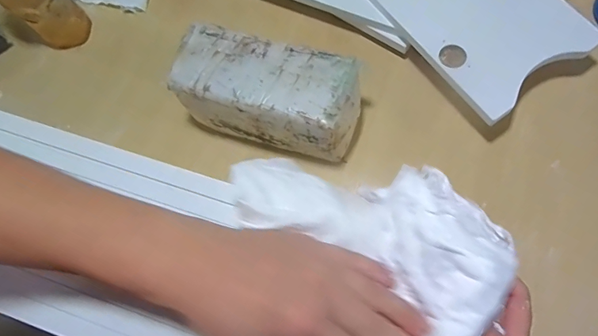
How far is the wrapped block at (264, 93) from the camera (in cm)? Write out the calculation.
Edges: (172, 64), (360, 114)
Actual size ≈ 24.4 cm
Size in pixels = √((360 − 172)² + (114 − 64)²) = 195 px
Focal length ≈ 390 px
Distance = focal length × actual size ÷ size in pixels = 390 × 24.4 ÷ 195 = 48.8 cm
